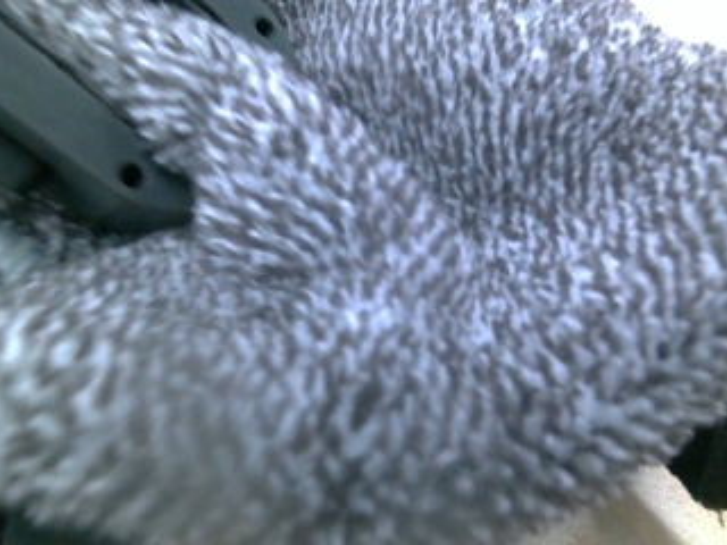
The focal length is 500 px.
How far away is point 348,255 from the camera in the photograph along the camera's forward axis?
0.061 metres

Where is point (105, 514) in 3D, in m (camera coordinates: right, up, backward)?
(-0.023, -0.022, -0.045)

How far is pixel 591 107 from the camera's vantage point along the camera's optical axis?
0.067 metres

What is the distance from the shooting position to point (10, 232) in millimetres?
66

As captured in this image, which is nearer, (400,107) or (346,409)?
(346,409)

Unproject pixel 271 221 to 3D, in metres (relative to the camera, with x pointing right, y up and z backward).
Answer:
(-0.011, 0.006, -0.060)

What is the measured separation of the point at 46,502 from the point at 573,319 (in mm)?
55

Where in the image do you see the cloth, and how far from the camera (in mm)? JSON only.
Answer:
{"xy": [455, 282], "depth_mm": 60}

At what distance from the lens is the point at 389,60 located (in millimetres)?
76

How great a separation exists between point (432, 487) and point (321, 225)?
0.032 metres

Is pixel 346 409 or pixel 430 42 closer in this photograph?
pixel 346 409

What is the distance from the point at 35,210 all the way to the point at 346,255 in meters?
0.041

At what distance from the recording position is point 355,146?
0.210 ft

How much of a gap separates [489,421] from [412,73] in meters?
0.052

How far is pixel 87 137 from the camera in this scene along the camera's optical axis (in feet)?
0.186

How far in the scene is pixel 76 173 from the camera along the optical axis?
5.7cm

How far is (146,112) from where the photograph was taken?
59 mm
